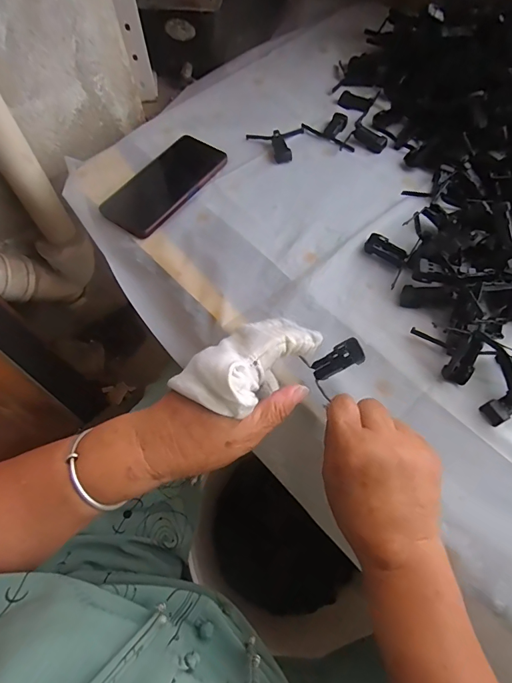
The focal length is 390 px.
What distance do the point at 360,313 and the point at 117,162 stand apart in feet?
1.194

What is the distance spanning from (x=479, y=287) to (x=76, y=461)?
36.2 cm

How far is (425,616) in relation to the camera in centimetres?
23.5

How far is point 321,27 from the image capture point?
643mm

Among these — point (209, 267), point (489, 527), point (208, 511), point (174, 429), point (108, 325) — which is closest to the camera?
point (174, 429)

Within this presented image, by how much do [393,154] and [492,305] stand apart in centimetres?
24.4

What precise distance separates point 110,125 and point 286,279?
16.01 inches

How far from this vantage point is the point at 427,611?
23.5 centimetres

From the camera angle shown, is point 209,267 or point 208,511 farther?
point 208,511

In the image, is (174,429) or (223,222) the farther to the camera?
(223,222)

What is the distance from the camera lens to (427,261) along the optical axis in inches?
15.30

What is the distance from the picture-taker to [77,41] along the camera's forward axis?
0.493 m

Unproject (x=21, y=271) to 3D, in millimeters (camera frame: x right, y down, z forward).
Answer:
(-371, -111, 620)

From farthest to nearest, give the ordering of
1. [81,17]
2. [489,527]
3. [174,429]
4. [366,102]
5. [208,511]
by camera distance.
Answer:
[208,511] → [366,102] → [81,17] → [489,527] → [174,429]

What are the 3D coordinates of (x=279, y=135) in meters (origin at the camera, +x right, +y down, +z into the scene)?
(0.031, -0.274, 0.519)

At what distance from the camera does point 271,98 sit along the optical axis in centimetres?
56.7

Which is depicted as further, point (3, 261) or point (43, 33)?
point (3, 261)

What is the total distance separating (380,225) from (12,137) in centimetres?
47.3

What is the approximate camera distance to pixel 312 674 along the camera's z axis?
0.392m

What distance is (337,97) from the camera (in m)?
0.569

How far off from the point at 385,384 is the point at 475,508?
12.1cm

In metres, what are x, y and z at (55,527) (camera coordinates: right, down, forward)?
(-0.134, 0.124, 0.261)

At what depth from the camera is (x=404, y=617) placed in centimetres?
24.0
